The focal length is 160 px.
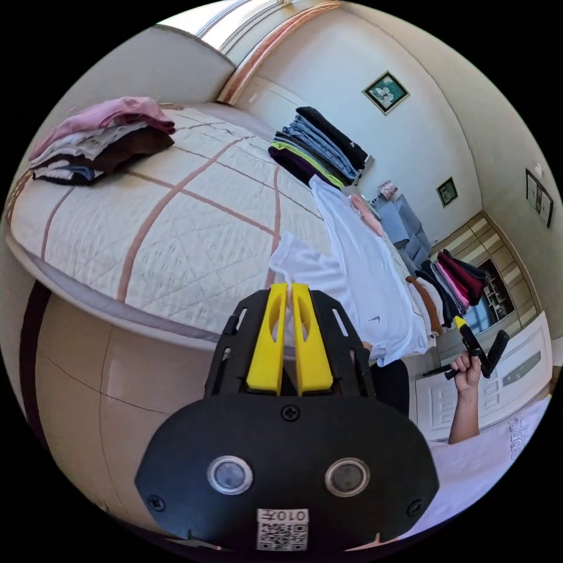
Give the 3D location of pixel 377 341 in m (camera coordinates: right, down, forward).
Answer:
(0.250, 0.148, 0.386)

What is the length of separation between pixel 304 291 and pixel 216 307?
13.2 centimetres

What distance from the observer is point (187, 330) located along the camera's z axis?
0.201 metres

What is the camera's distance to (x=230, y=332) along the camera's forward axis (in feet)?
0.270

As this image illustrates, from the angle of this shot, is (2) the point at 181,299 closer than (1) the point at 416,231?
Yes

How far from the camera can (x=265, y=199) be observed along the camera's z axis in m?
0.323

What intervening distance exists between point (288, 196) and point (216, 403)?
45.9 centimetres

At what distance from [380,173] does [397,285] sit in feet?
7.464

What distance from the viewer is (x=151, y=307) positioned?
6.41 inches

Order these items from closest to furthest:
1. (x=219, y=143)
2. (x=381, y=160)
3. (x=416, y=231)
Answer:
1. (x=219, y=143)
2. (x=381, y=160)
3. (x=416, y=231)

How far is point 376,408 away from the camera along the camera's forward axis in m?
0.044

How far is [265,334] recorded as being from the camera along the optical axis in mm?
82

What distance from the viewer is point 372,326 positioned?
1.177ft

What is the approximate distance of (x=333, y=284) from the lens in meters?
0.314

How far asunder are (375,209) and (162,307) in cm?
289.3

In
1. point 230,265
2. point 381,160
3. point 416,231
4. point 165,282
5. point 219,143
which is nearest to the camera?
point 165,282

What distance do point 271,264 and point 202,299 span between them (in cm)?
11.0

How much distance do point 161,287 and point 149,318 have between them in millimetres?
52

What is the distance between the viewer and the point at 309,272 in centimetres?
28.9

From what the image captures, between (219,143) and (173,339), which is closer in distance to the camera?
(173,339)

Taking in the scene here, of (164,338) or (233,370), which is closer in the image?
(233,370)

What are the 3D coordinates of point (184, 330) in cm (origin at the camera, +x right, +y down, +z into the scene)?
(-13.9, 6.1, 19.9)

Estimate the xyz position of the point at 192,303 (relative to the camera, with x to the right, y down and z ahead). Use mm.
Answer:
(-114, 21, 185)
